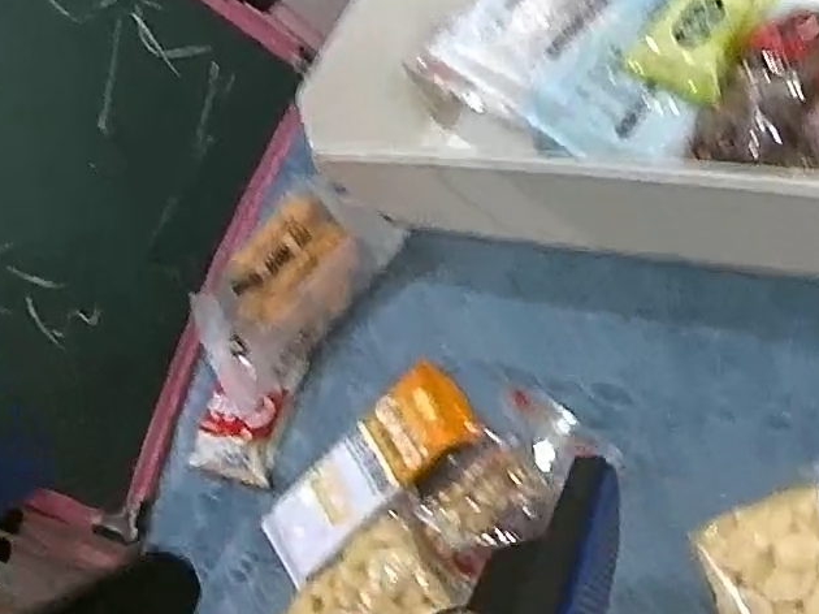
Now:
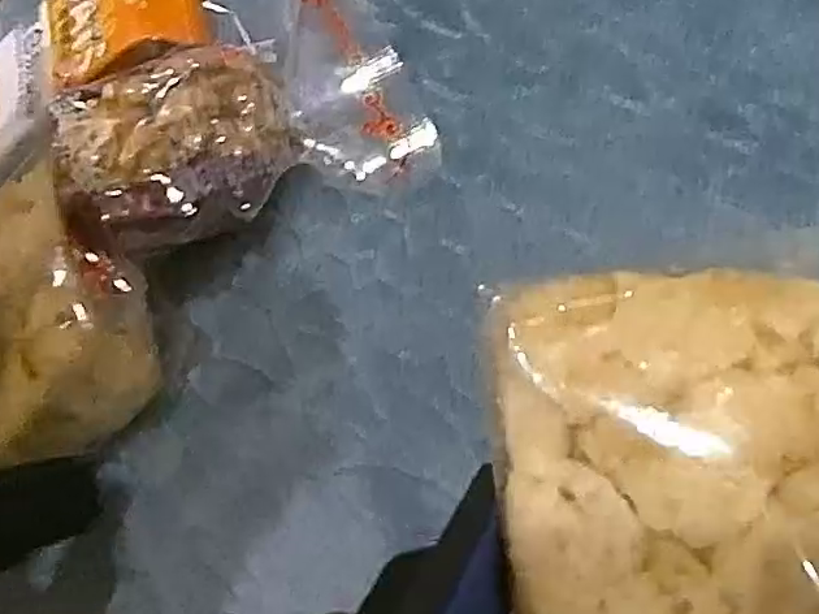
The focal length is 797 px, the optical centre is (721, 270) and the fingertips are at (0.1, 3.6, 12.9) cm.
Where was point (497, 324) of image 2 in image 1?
[694, 545]
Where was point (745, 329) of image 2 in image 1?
[789, 514]
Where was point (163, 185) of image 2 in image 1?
[495, 531]
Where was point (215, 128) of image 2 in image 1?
[519, 489]
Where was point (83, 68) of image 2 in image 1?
[415, 464]
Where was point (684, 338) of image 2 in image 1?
[767, 526]
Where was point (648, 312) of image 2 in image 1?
[751, 520]
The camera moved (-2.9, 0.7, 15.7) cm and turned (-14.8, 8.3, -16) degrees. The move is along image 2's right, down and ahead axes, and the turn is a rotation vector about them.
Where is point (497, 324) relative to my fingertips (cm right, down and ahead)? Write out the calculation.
Match in image 1: (694, 545)
Lens distortion: too large to triangulate
Estimated depth ≈ 11.5 cm
Right of the camera = (x − centre x) × depth / focal length = (497 − 721) × 11.5 / 797 = -3.2 cm
Down from the camera = (y − centre y) × depth / focal length = (324 − 270) × 11.5 / 797 = 0.8 cm
From the fingertips = (right, down, depth) − fingertips = (-3.2, 0.8, 11.5) − (0.1, 3.6, 12.9) = (-3.3, -2.8, -1.4) cm
Between the fingers? no
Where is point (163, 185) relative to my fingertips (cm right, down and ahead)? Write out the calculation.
Match in image 1: (495, 531)
Lens distortion: too large to triangulate
Estimated depth ≈ 12.6 cm
Right of the camera ≈ -10.8 cm
Down from the camera ≈ -1.7 cm
From the fingertips = (right, down, depth) − fingertips = (-10.8, -1.7, 12.6) − (0.1, 3.6, 12.9) = (-10.9, -5.3, -0.3) cm
Between the fingers? no
